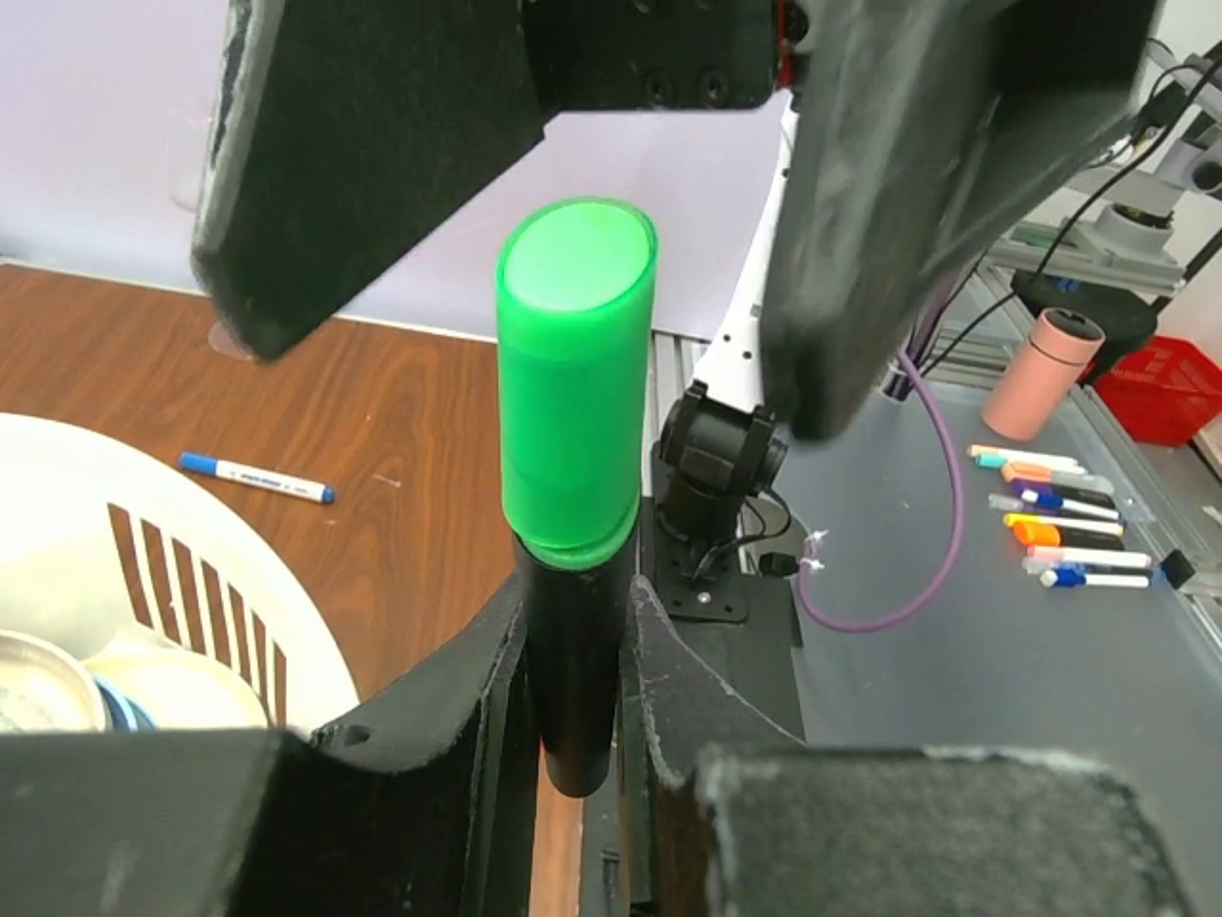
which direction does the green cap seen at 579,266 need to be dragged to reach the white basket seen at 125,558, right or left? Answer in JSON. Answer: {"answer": "left"}
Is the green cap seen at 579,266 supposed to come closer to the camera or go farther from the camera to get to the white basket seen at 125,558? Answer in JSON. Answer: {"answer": "farther"}
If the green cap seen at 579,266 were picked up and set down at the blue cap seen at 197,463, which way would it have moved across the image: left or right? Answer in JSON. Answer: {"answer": "left"}
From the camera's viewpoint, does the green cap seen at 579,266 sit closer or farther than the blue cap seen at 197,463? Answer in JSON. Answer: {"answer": "closer"}
